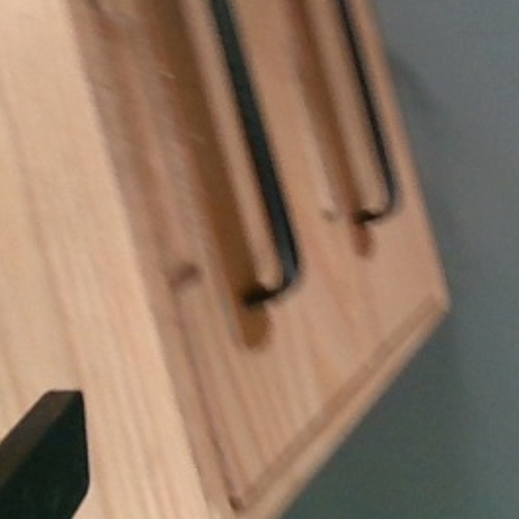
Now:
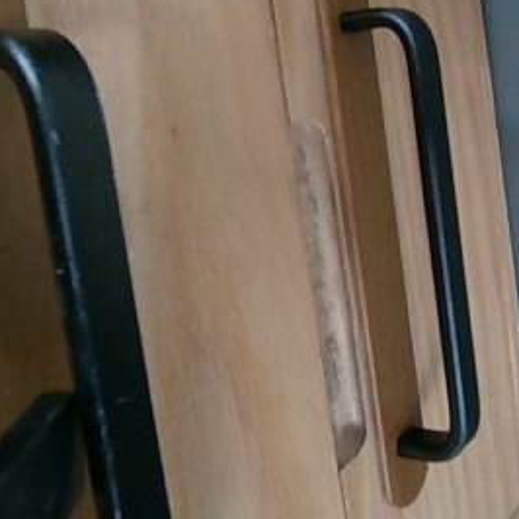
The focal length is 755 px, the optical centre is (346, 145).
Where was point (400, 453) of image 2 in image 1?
[352, 229]
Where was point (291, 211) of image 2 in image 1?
[277, 82]
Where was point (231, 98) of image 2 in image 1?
[242, 18]
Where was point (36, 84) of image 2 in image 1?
out of view
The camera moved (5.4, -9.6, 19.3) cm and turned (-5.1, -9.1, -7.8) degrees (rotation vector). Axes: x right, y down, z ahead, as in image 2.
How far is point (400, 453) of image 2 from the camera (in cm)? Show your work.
In image 1: (352, 229)
Lens distortion: small
With the camera's turn undone = (352, 229) rotated by (5.1, 9.1, 7.8) degrees = (465, 170)
Parallax in y = 170 − 453 = -283 px
Pixels from centre = 170 − 145 = 25 px
Depth = (focal length × move down − pixels from centre × move ahead) / parallax = (755 × (-9.6) − 25 × 19.3) / (-283) = (-7248 − 482.5) / (-283) = -7730.5 / (-283) = 27.3 cm
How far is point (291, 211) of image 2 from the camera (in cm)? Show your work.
In image 1: (277, 82)
Lens distortion: small
With the camera's turn undone = (277, 82) rotated by (5.1, 9.1, 7.8) degrees = (411, 13)
Parallax in y = 13 − 211 = -198 px
Pixels from centre = 13 − 145 = -132 px
Depth = (focal length × move down − pixels from centre × move ahead) / parallax = (755 × (-9.6) − (-132) × 19.3) / (-198) = (-7248 − (-2547.6)) / (-198) = -4700.4 / (-198) = 23.7 cm
